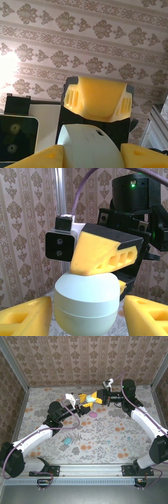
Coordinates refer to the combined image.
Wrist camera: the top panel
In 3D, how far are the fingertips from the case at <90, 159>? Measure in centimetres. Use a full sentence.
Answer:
The gap between the jaw tips and the case at <90, 159> is about 1.9 centimetres.
